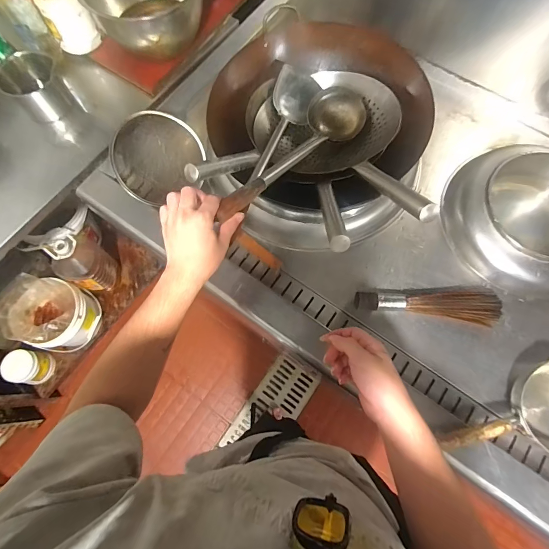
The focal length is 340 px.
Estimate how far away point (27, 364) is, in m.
1.242
